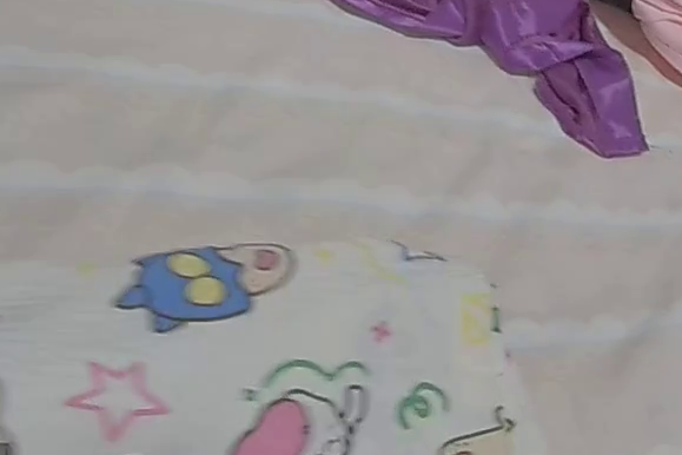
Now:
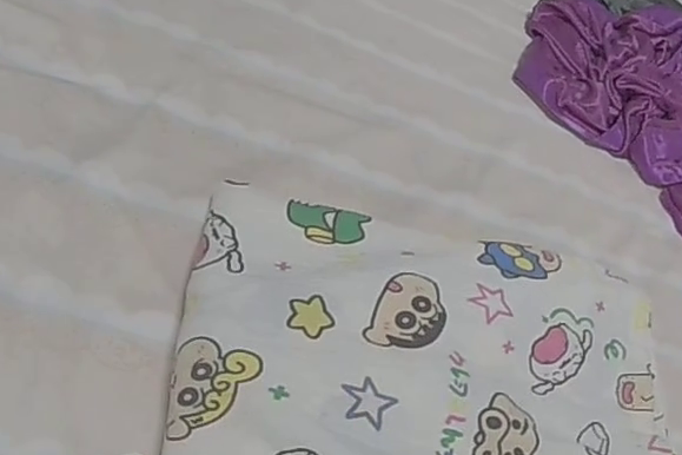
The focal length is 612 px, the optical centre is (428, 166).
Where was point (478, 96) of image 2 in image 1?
[227, 2]
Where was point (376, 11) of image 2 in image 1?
out of view
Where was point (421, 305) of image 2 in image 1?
out of view
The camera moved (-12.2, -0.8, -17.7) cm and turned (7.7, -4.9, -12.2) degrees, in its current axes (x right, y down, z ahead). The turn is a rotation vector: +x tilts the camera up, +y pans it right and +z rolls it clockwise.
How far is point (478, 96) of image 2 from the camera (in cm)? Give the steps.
Same point in image 1: (227, 2)
Lens distortion: too large to triangulate
Estimated depth ≈ 56.2 cm
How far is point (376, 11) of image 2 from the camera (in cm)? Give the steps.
Same point in image 1: out of view, so can't triangulate
Estimated depth ≈ 57.4 cm
